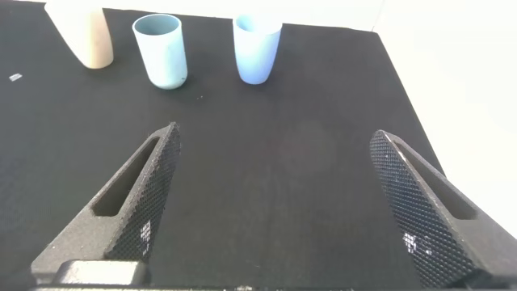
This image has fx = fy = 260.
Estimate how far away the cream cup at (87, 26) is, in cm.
43.7
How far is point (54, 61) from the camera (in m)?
0.494
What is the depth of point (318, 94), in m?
0.472
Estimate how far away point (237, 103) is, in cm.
44.6
